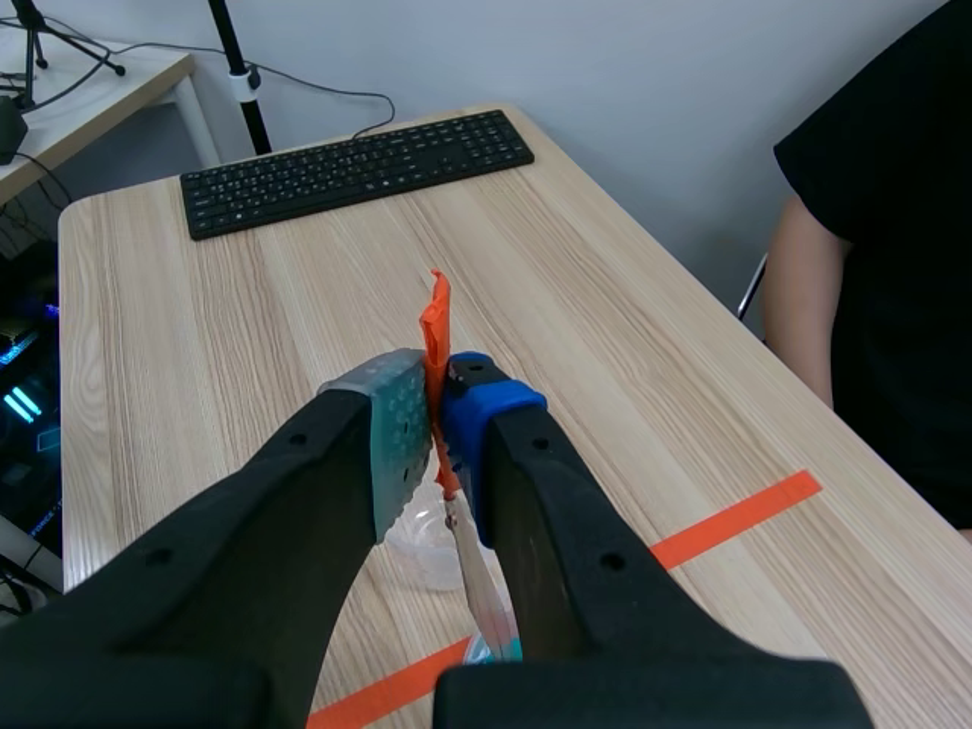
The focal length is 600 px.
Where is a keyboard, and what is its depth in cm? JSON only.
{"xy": [357, 169], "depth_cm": 73.6}
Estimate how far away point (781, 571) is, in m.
0.426
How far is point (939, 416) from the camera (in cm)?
56.1
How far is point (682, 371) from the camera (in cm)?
54.9
